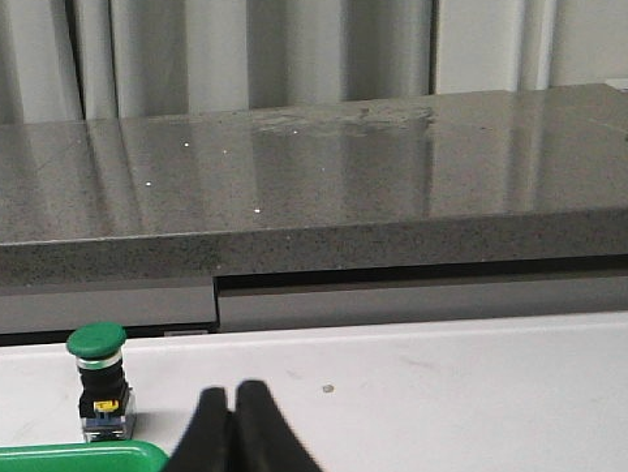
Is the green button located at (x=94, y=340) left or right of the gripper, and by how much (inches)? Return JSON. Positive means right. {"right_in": -4}
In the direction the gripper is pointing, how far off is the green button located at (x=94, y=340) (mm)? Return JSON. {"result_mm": 269}
